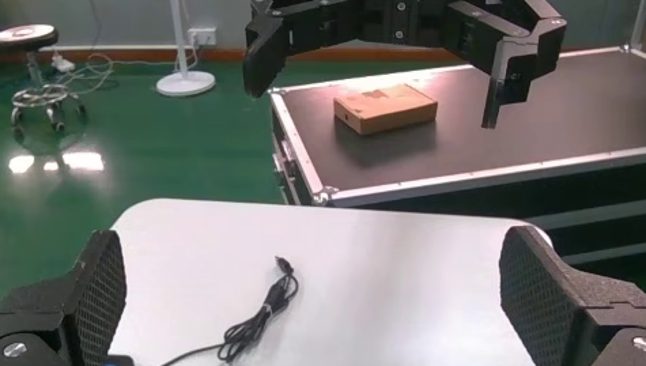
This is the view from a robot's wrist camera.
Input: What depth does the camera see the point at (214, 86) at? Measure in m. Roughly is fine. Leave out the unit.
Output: 3.7
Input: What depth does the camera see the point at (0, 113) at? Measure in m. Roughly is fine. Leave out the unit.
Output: 3.2
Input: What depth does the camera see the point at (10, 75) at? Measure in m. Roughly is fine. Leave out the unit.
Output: 3.7
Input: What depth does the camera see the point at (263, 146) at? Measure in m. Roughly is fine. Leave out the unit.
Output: 3.1
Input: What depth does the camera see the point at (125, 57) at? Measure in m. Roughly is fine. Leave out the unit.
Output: 4.0
